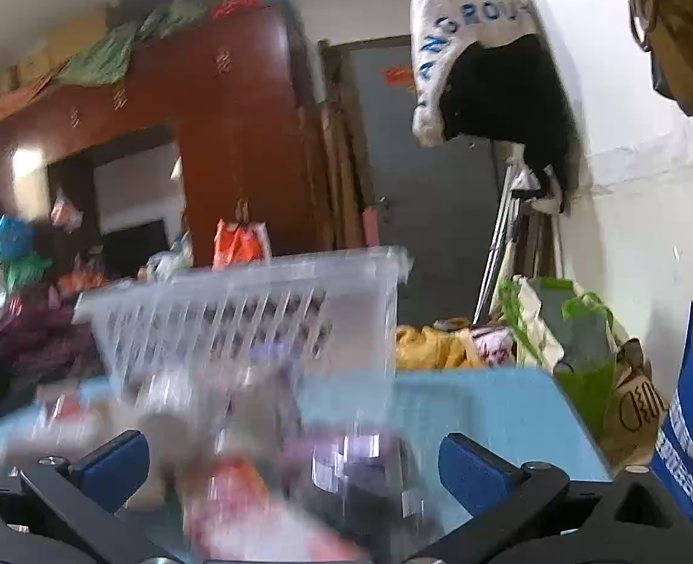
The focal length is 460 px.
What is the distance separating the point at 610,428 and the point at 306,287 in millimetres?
818

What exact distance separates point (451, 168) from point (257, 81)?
127.1cm

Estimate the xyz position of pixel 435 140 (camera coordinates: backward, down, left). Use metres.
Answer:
(-1.296, -0.419, -0.268)

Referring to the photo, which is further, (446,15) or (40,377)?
(446,15)

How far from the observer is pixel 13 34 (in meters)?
2.695

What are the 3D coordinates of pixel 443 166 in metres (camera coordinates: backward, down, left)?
(-2.723, -0.715, -0.601)

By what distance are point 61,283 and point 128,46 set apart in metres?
1.785

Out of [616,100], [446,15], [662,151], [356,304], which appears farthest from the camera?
[446,15]

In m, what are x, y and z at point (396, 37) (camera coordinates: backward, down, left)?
(-2.799, -1.667, -0.372)

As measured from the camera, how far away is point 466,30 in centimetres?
120.2

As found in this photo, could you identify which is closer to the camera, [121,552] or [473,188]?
[121,552]

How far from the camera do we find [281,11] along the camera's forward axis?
2433 millimetres

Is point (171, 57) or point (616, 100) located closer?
point (616, 100)

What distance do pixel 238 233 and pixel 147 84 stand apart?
122.4cm

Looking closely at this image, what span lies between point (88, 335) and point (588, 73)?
183.4 cm

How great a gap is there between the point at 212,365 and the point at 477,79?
1210 mm

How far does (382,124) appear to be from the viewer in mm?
2737

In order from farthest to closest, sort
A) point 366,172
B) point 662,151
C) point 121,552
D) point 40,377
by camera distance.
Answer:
point 366,172 > point 40,377 > point 662,151 > point 121,552

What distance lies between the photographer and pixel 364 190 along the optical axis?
2.874m

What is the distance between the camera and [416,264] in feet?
9.211

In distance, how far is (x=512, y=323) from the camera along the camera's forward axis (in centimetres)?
79.5

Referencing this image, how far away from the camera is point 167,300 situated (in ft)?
1.080

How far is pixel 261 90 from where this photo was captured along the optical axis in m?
2.507
